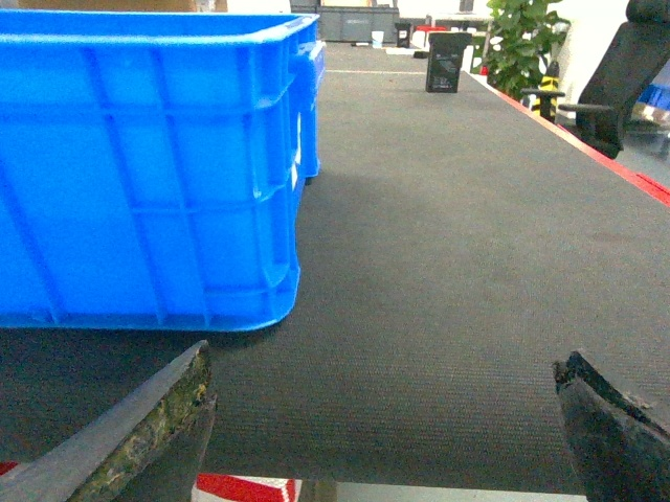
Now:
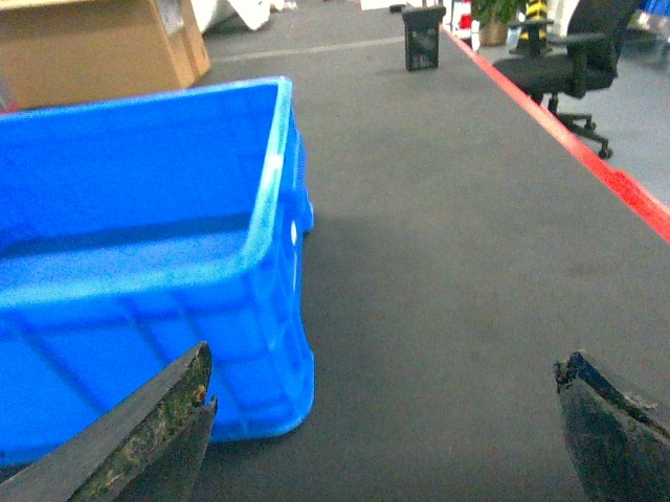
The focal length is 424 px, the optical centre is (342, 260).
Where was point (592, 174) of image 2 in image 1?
[611, 171]
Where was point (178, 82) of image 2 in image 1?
hidden
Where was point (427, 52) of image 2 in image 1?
[448, 76]
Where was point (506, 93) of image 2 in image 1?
[523, 112]
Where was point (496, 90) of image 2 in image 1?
[514, 110]
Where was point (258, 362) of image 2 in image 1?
[236, 214]
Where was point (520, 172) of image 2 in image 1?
[538, 164]
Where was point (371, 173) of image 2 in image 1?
[382, 151]
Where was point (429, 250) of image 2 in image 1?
[439, 208]
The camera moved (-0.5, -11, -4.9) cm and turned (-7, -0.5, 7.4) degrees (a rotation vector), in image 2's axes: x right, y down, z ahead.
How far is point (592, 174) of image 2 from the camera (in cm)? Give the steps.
Match in image 1: (611, 171)
Lens distortion: small
Corrected for the turn = (611, 171) rotated by (7, 0.5, -7.4) degrees = (609, 78)
Parallax in y = 78 − 174 = -96 px
Pixels from centre = 78 − 260 = -182 px
Depth = (focal length × move down − pixels from centre × move ahead) / parallax = (424 × (-11) − (-182) × (-4.9)) / (-96) = (-4664 − 891.8) / (-96) = -5555.8 / (-96) = 57.9 cm
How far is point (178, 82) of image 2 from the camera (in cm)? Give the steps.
Match in image 1: hidden, so can't triangulate
Depth by eye ≈ 108.6 cm
